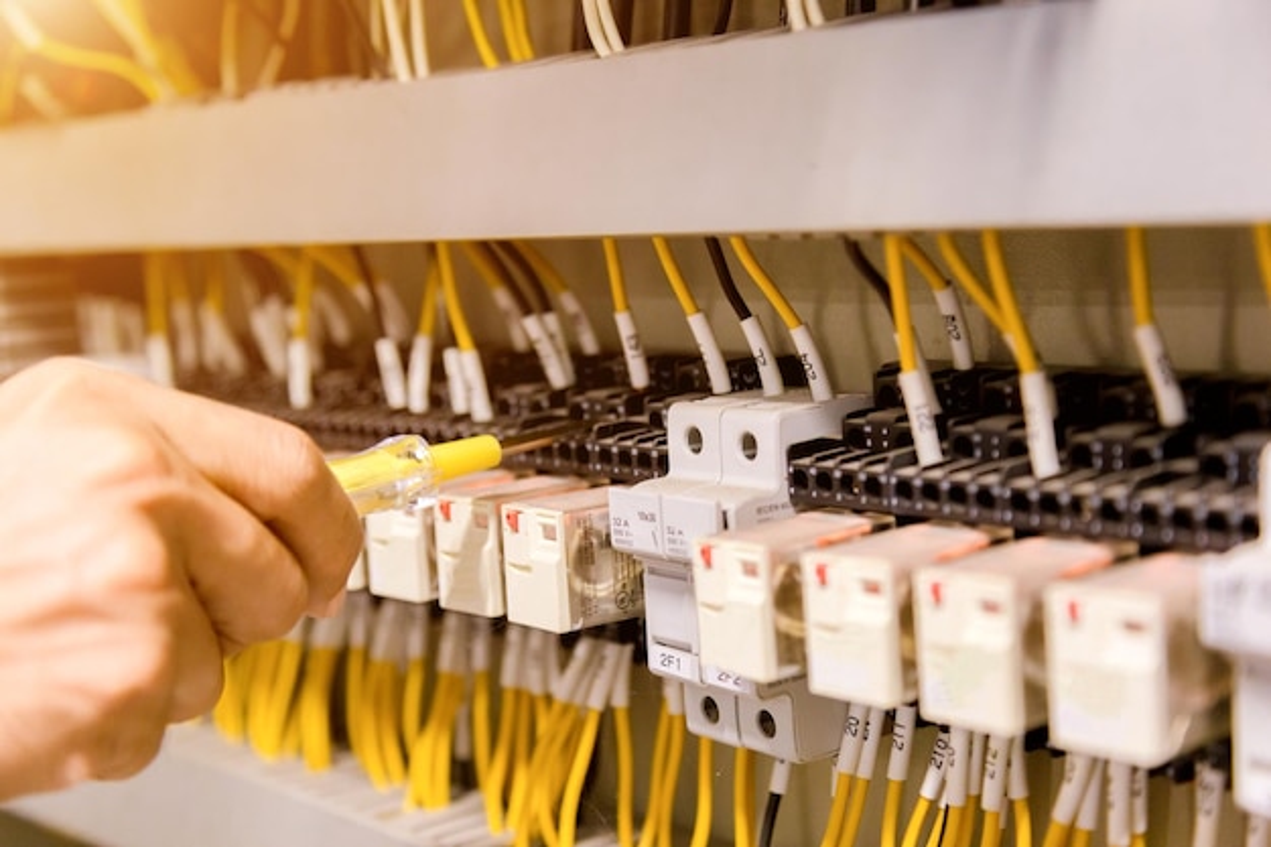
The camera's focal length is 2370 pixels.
the white cable sleeve at <1038, 423> longest dimension: 2 cm
